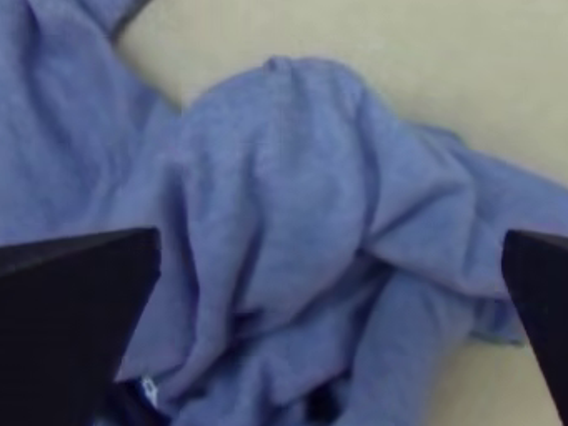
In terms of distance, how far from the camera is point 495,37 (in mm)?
237

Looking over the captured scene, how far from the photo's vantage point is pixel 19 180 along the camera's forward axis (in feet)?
0.748

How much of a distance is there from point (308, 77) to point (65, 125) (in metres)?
0.123

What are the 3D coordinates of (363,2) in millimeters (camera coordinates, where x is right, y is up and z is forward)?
(35, 93, 241)

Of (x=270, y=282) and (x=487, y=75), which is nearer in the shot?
(x=270, y=282)

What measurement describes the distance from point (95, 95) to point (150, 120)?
0.090ft

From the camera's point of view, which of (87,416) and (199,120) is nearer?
(87,416)

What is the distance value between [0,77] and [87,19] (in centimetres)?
4.7

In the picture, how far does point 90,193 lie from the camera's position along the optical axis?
0.779ft

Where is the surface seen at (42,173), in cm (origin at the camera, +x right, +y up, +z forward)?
(-10.3, 1.3, 23.0)

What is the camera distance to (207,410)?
0.635 ft

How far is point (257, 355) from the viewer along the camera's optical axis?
0.616 ft

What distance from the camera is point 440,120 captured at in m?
0.242

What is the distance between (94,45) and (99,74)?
0.50 inches

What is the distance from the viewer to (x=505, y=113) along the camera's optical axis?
0.783 feet

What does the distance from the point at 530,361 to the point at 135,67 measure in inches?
9.00

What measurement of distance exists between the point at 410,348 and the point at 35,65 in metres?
0.192

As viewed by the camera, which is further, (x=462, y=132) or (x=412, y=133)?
(x=462, y=132)

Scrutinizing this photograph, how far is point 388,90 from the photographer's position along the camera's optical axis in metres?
0.243

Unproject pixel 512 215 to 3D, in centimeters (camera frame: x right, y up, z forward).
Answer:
(7.3, -0.3, 17.6)

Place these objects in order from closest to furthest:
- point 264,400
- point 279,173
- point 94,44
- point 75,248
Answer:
point 75,248
point 279,173
point 264,400
point 94,44

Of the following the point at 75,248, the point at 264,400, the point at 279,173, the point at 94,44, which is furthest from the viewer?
the point at 94,44

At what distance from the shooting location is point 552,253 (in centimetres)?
9.0
